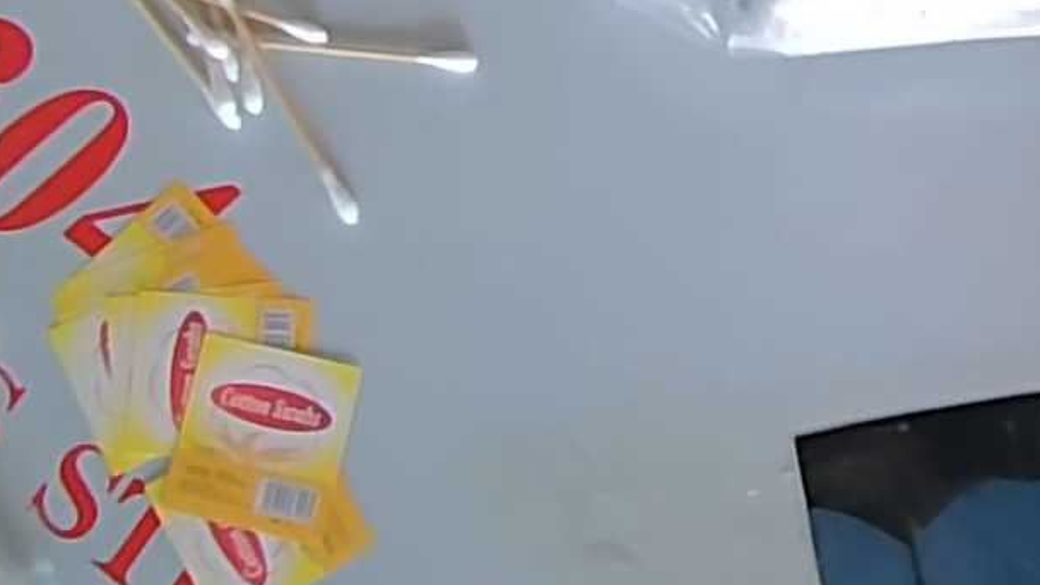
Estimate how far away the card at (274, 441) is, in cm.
27.1
